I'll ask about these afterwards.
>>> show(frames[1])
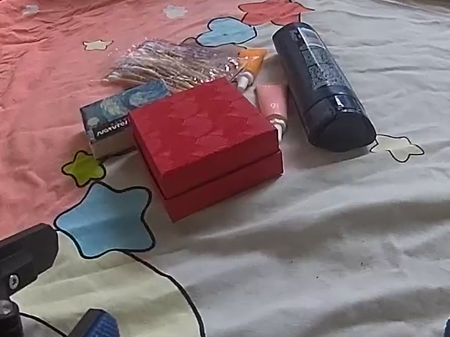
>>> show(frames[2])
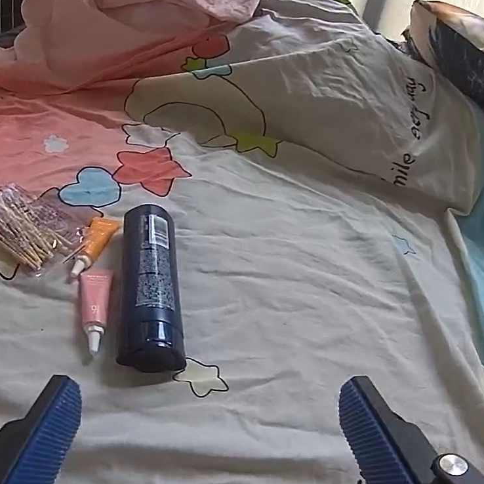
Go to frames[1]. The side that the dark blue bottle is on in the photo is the right.
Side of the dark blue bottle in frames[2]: left.
